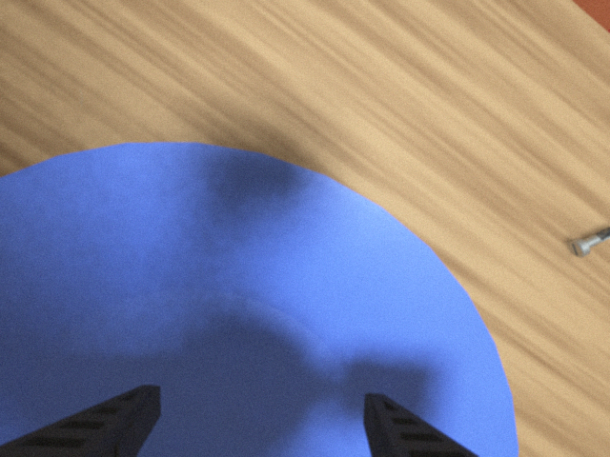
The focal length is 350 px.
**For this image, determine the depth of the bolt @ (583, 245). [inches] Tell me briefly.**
The z-distance from the camera to the bolt @ (583, 245) is 5.3 in.

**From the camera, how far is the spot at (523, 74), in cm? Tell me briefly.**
The z-distance from the camera to the spot at (523, 74) is 13.2 cm.

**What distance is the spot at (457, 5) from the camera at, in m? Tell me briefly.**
From where the picture was taken, the spot at (457, 5) is about 0.128 m away.

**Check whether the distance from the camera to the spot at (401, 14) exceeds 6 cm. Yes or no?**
yes

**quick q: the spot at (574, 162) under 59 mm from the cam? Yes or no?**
no

